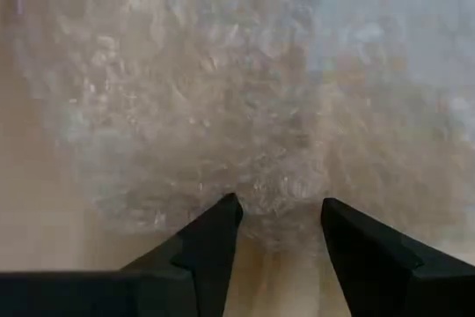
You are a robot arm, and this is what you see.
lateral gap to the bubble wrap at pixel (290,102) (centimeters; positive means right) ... 0.1
